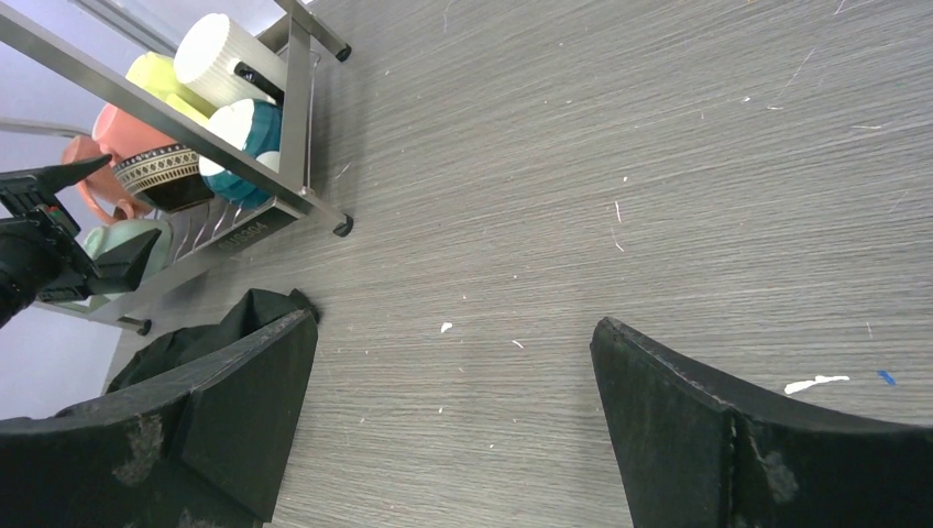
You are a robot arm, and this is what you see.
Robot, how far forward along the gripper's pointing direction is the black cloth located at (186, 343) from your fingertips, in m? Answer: approximately 0.17 m
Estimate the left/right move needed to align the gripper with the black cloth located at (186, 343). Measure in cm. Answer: 27 cm left
